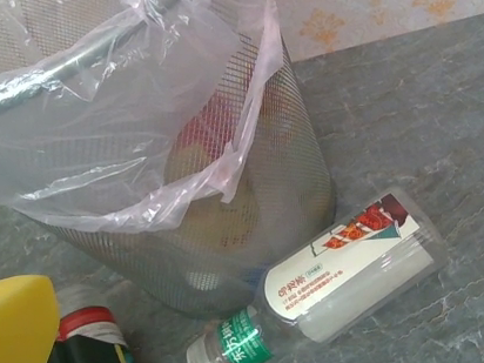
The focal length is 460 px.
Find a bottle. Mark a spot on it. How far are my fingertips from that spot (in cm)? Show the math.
Where the fingertips would meet: pixel (285, 298), depth ≈ 9.3 cm
Bottle: pixel (363, 261), depth ≈ 31.7 cm
Ahead = object depth - fingertip depth = 31.7 - 9.3 = 22.4 cm
Right of the fingertips ≈ 5.5 cm
Down from the fingertips ≈ 5.9 cm
Total distance = √(ahead² + right² + down²) = √(22.4² + 5.5² + 5.9²) = 23.8 cm
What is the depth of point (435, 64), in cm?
51.8
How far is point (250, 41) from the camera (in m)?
0.252
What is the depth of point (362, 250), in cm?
32.1
